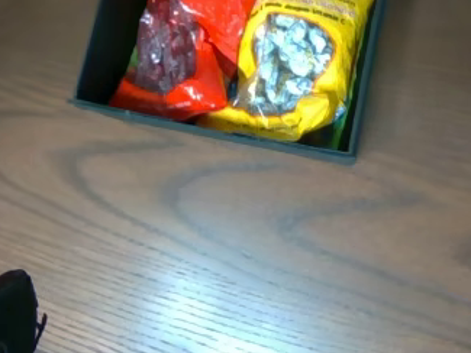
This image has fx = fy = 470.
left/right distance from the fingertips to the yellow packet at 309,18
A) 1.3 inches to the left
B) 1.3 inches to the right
B
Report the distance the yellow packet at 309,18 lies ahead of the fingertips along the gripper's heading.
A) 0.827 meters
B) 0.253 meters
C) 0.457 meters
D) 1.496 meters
B
